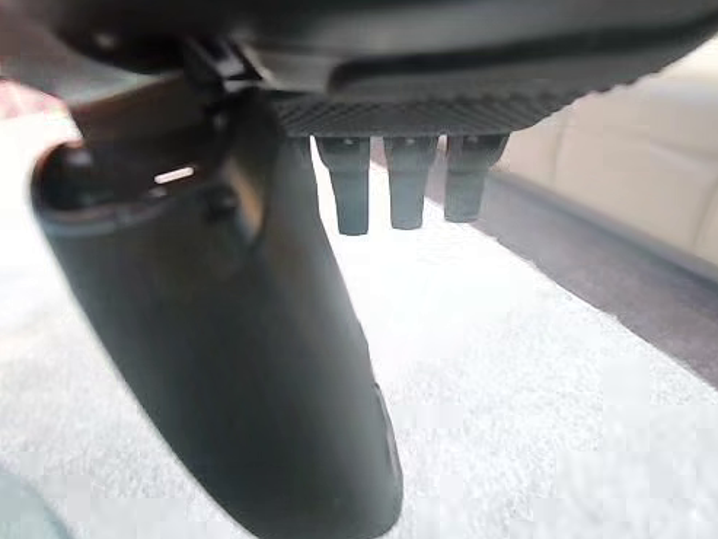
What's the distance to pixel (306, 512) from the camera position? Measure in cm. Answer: 7.9 cm
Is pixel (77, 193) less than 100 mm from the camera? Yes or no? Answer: Yes
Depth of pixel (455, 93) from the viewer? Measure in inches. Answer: 2.4 in
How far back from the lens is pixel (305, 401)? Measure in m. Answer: 0.071 m
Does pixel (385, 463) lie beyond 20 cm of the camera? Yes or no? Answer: No
